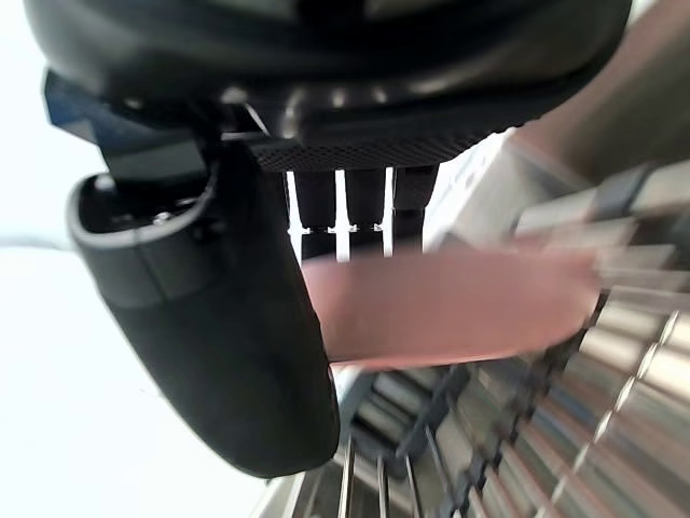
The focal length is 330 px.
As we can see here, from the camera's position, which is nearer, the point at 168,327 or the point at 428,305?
the point at 168,327

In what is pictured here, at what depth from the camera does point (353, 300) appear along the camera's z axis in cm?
9.4

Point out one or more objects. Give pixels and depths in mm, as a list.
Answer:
- pink cup (453, 307): 91 mm

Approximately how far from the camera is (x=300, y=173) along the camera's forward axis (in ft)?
0.38

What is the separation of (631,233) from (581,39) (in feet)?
0.44

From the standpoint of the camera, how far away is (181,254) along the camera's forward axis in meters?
0.04

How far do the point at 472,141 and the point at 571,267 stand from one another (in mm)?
59

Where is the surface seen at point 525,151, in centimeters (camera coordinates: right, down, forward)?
(14.3, -9.0, 26.5)

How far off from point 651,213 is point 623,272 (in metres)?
0.03

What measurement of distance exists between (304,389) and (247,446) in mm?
17

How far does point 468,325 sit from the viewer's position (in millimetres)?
91

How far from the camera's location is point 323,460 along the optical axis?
0.258ft

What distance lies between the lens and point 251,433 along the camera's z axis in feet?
0.21

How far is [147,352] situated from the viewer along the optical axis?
0.05 m

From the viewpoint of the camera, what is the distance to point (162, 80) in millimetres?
43

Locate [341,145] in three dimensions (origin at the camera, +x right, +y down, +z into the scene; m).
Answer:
(-0.002, -0.023, 0.064)

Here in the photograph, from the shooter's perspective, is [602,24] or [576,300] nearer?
[602,24]

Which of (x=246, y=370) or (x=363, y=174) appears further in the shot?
(x=363, y=174)
